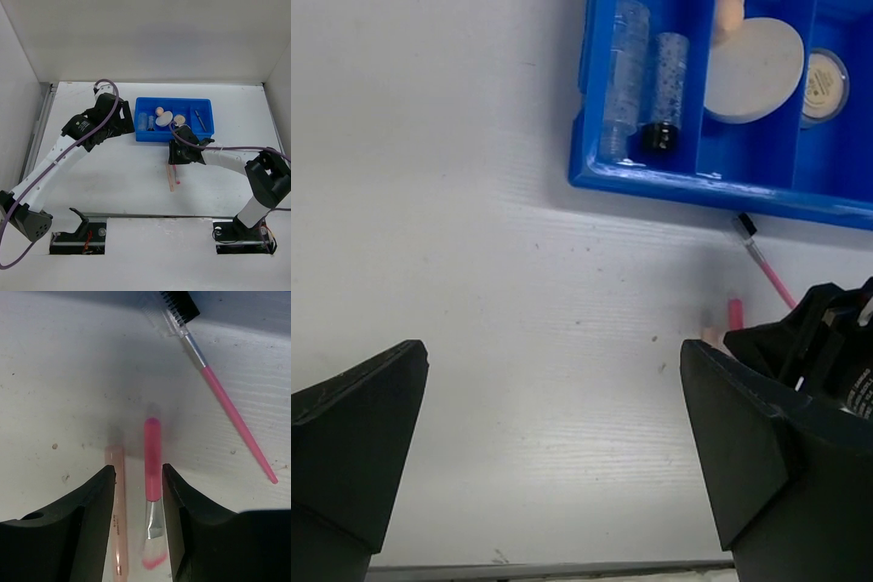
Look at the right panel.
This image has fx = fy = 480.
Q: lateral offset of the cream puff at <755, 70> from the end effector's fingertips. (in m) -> For the cream puff at <755, 70>: 0.154 meters to the right.
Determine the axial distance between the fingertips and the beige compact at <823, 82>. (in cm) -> 31.1 centimeters.
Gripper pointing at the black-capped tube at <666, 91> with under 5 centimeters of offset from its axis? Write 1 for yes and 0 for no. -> 0
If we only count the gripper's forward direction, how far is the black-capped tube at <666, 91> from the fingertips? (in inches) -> Something like 10.8 inches.
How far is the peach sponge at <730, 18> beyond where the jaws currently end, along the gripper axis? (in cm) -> Roughly 31.3 centimeters ahead of the tips.
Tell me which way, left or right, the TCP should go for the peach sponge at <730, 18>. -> Right, as far as I can tell.
